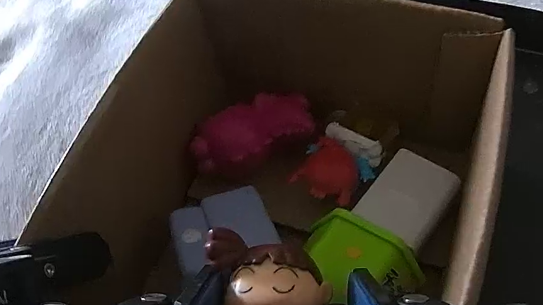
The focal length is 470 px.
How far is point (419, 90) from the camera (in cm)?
21.9
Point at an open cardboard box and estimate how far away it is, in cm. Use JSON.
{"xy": [146, 102], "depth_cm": 21.1}
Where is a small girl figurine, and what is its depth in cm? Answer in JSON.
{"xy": [273, 297], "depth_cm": 12.3}
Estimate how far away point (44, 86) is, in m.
0.360
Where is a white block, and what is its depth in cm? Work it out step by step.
Position in the image: (409, 194)
Edge pixels: (379, 177), (440, 217)
Size in pixels = √((440 - 379)² + (217 - 177)²) = 73 px
Physical size ≈ 3.5 cm
Depth = focal length × physical size / size in pixels = 470 × 3.5 / 73 = 22.5 cm
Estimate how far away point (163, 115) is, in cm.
22.4
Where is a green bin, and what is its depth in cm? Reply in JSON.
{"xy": [361, 253], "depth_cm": 18.1}
